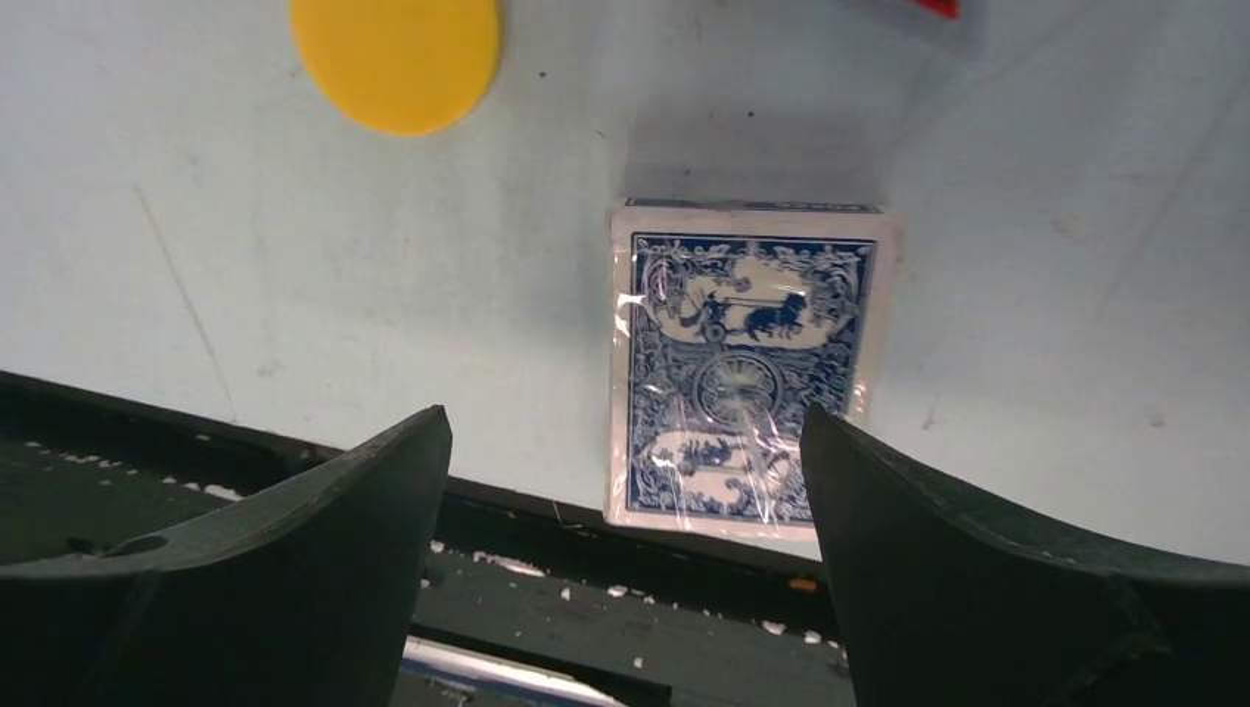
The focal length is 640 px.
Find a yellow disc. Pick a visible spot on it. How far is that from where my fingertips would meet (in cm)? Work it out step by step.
Where the fingertips would meet: at (623, 426), depth ~ 14.9 cm
Yellow disc: at (401, 55), depth ~ 14.9 cm
Ahead = object depth - fingertip depth = 14.9 - 14.9 = 0.0 cm
Right of the fingertips ~ -5.2 cm
Down from the fingertips ~ -8.7 cm
Straight-line distance = sqrt(ahead**2 + right**2 + down**2) = sqrt(0.0**2 + (-5.2)**2 + (-8.7)**2) = 10.1 cm
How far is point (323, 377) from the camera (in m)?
0.19
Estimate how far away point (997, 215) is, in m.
0.15
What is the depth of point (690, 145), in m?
0.15
